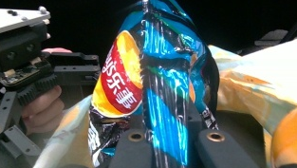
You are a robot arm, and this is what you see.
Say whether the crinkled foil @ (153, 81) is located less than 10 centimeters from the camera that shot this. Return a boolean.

True

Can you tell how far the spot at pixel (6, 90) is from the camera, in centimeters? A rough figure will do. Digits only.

19

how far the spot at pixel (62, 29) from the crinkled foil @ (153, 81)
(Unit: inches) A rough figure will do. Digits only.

43

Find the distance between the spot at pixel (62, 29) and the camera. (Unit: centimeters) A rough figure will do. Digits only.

106

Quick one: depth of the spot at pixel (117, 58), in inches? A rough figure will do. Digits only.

4

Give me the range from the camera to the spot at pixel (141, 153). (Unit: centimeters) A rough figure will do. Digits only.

6

